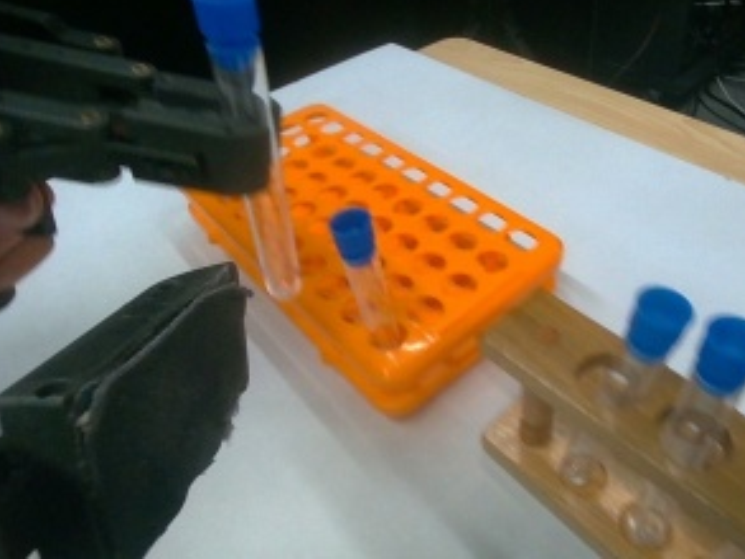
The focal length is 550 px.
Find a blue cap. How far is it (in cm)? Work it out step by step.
Pixel: (662, 316)
Endpoints: (634, 356), (676, 290)
Size in pixels = √((676 - 634)² + (356 - 290)²) = 78 px
Real size ≈ 2.3 cm
Distance from the camera = focal length · real size / size in pixels = 550 · 2.3 / 78 = 16.2 cm
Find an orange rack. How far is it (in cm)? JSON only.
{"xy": [471, 257], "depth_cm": 28.6}
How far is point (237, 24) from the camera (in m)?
0.146
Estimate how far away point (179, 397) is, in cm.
7.0
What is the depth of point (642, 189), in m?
0.399
